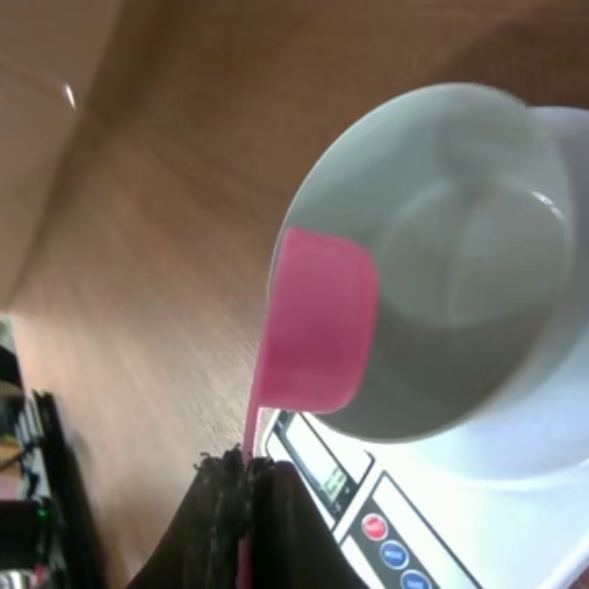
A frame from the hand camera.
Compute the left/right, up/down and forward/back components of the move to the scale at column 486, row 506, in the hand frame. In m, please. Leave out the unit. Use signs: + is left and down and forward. -0.083, 0.080, 0.072
